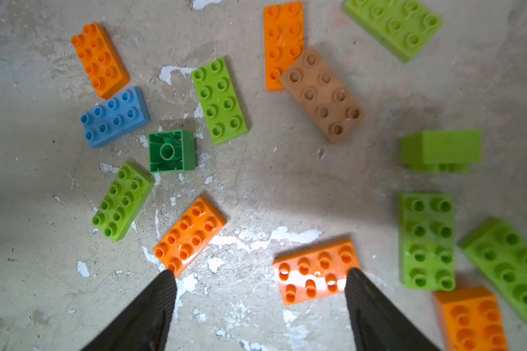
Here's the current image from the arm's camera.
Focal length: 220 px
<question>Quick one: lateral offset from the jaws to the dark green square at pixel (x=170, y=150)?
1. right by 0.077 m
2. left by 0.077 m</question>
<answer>2. left by 0.077 m</answer>
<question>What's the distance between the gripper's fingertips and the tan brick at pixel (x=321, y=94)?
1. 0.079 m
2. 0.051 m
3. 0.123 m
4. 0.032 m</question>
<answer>3. 0.123 m</answer>
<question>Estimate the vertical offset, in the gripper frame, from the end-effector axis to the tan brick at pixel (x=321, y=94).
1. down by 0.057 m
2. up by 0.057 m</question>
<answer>2. up by 0.057 m</answer>
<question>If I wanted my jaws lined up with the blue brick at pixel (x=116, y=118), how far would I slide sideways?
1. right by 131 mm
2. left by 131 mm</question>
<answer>2. left by 131 mm</answer>
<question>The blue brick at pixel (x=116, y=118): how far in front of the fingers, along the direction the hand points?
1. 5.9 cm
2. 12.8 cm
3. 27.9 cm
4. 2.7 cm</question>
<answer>2. 12.8 cm</answer>
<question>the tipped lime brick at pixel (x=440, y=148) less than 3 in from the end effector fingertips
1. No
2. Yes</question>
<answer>1. No</answer>
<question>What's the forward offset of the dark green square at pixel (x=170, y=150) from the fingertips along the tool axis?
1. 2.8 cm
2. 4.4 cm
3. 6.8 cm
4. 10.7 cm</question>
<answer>4. 10.7 cm</answer>
